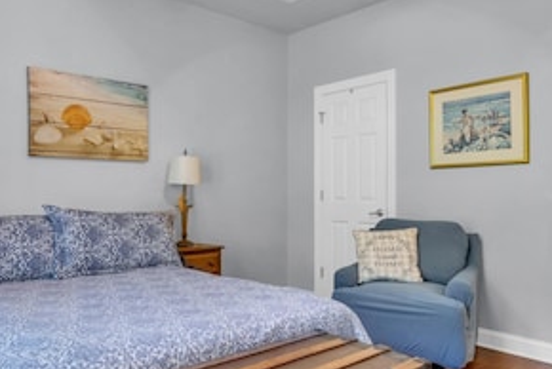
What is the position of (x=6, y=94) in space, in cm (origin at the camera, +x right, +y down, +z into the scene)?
(-180, -60, 329)

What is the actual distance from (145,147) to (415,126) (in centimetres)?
215

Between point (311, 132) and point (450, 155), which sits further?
point (311, 132)

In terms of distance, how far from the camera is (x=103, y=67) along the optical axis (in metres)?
3.77

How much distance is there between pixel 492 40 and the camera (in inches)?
148

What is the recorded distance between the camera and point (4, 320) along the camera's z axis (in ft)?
6.07

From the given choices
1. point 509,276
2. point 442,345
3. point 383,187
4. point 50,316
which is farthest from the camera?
point 383,187

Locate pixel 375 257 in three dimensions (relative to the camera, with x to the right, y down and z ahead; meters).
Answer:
(0.68, 0.51, 3.64)

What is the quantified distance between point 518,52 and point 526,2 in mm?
328

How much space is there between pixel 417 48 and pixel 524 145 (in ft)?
3.76

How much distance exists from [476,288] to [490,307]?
0.43 m

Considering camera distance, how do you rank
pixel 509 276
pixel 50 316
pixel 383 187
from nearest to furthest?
pixel 50 316
pixel 509 276
pixel 383 187

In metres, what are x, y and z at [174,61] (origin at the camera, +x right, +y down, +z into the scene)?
(-0.86, -1.02, 4.23)

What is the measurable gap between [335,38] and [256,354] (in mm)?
3616

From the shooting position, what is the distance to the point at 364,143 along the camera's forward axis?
4.53 metres

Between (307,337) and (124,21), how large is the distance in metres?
2.93

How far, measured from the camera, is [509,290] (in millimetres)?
3662

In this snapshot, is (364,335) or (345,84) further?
(345,84)

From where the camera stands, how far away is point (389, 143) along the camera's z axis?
14.2 ft

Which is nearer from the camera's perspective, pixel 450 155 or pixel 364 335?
pixel 364 335

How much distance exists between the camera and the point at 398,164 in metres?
4.28

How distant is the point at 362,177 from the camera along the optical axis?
456cm

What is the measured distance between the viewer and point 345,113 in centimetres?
470
